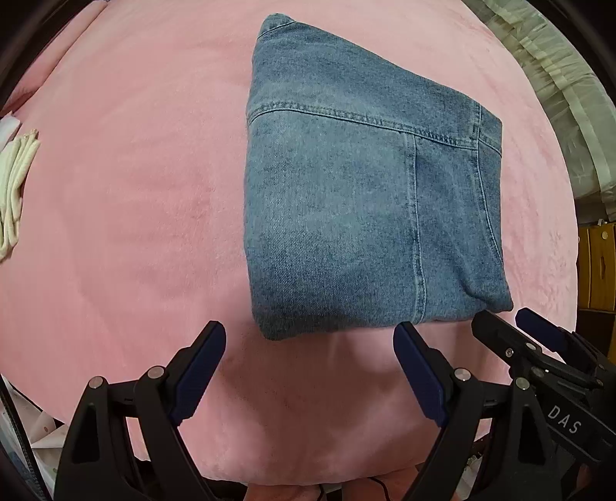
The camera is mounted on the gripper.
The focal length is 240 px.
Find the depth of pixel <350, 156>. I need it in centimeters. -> roughly 23.0 centimeters
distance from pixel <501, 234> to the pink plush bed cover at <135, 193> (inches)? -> roughly 20.1 inches
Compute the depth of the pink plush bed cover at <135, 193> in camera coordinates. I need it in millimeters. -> roughly 242 millimeters
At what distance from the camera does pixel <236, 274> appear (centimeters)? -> roughly 24.5 centimeters
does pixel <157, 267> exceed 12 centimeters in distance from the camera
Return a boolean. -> true
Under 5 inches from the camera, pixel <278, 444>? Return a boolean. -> false
